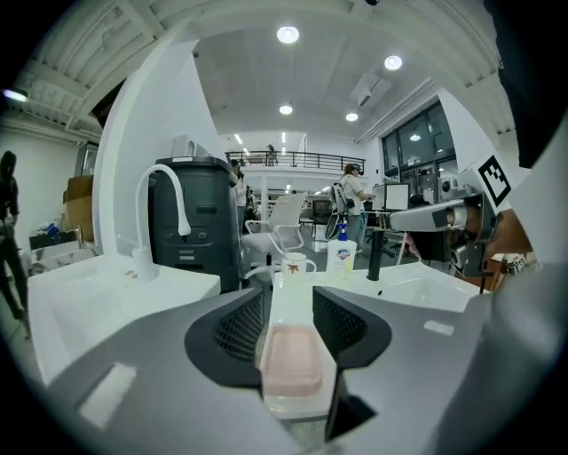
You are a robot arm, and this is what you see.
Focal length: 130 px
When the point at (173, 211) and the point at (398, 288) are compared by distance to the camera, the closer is the point at (398, 288).
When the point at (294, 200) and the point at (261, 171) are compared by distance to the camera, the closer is the point at (294, 200).
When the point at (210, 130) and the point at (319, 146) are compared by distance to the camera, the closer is the point at (210, 130).
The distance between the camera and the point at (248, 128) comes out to 545 centimeters.
